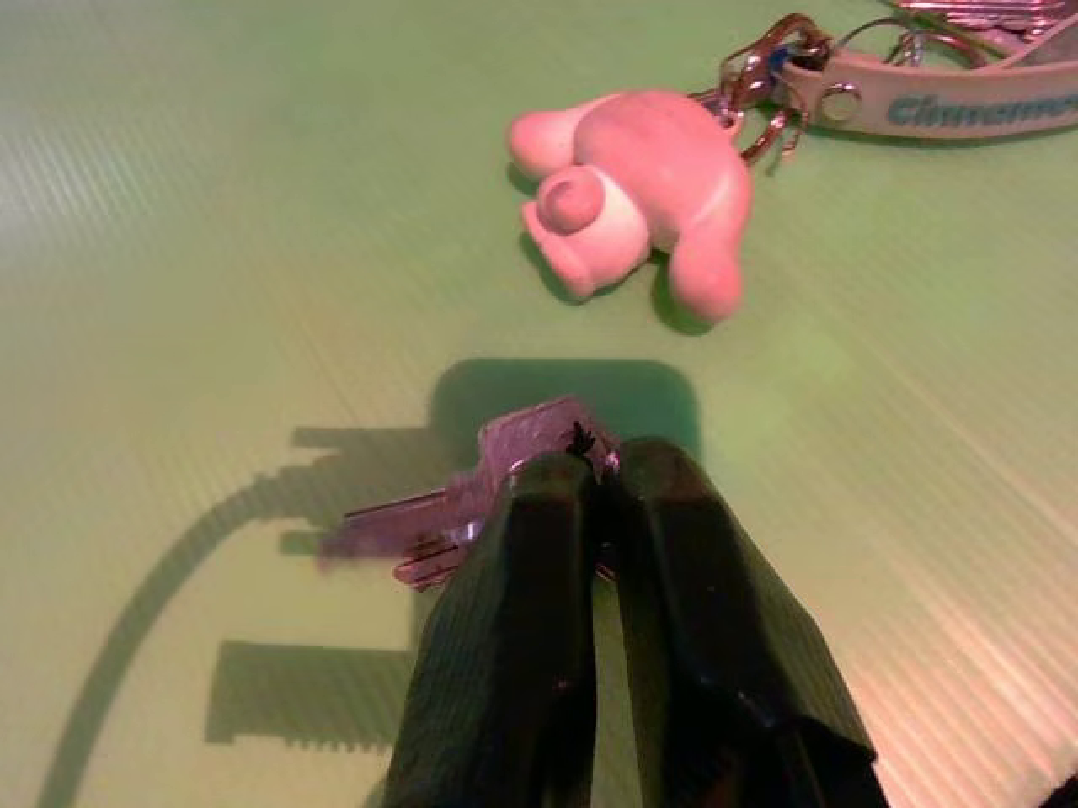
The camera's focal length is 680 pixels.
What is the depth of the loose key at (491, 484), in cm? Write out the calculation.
Actual span ≈ 4.3 cm
Edges: (379, 558), (592, 419)
Span in pixels = √((592 - 379)² + (558 - 419)²) = 254 px
Distance from the camera = focal length × actual span / span in pixels = 680 × 4.3 / 254 = 11.5 cm
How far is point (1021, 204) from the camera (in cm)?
12.8
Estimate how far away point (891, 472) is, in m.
0.111
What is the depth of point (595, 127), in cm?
11.8
